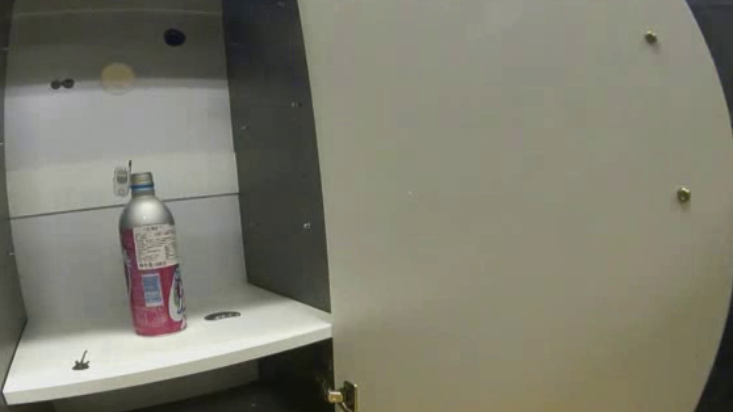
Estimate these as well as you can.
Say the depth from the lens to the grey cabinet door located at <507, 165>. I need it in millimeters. Estimated at 264 mm.
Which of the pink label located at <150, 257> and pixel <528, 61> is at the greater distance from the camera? the pink label located at <150, 257>
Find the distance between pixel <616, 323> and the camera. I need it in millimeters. About 207 mm.
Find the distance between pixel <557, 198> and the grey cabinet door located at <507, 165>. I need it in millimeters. 42 mm or so.
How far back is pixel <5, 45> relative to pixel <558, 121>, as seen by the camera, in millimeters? Around 144 mm, I think.
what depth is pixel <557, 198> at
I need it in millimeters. 238 mm.
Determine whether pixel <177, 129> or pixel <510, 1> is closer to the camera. Pixel <510, 1> is closer.
